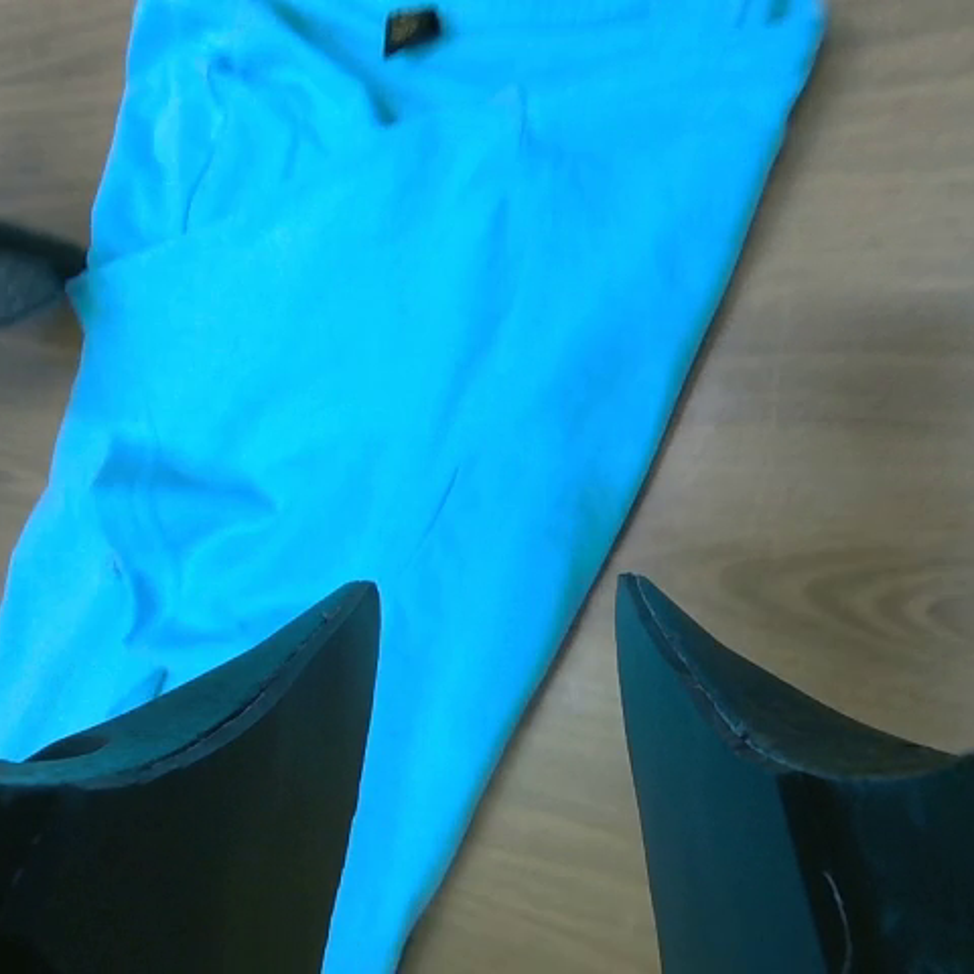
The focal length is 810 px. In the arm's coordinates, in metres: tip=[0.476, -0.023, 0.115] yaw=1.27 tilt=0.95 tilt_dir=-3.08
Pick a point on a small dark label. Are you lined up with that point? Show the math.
Small dark label: pixel (408, 29)
Going straight down, the gripper lands at: (643, 555)
Gap right in the image ≈ -0.064 m
Gap up in the image ≈ 0.155 m
Image right, in the arm's axes = (cos(yaw), sin(yaw)) = (cos(1.27), sin(1.27)) = (0.296, 0.955)
Image up, in the arm's axes = (-sin(yaw), cos(yaw)) = (-0.955, 0.296)
Move = gap right × image right + gap up × image up = -0.064 × (0.296, 0.955) + 0.155 × (-0.955, 0.296) = (-0.167, -0.015) m
Target = tip + move = (0.476, -0.023) + (-0.167, -0.015) = (0.309, -0.038) m
Distance to move = √((-0.167)² + (-0.015)²) = 0.168 m
Lined up (within 0.02 m)? 0.168 ≥ 0.02, so no
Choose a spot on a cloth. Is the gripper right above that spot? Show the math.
Cloth: pixel (394, 299)
Going straight down, the gripper lands at: (643, 555)
Gap right in the image ≈ -0.072 m
Gap up in the image ≈ 0.077 m
Image right, in the arm's axes = (cos(yaw), sin(yaw)) = (cos(1.27), sin(1.27)) = (0.296, 0.955)
Image up, in the arm's axes = (-sin(yaw), cos(yaw)) = (-0.955, 0.296)
Move = gap right × image right + gap up × image up = -0.072 × (0.296, 0.955) + 0.077 × (-0.955, 0.296) = (-0.095, -0.046) m
Target = tip + move = (0.476, -0.023) + (-0.095, -0.046) = (0.381, -0.069) m
Distance to move = √((-0.095)² + (-0.046)²) = 0.106 m
Lined up (within 0.02 m)? 0.106 ≥ 0.02, so no
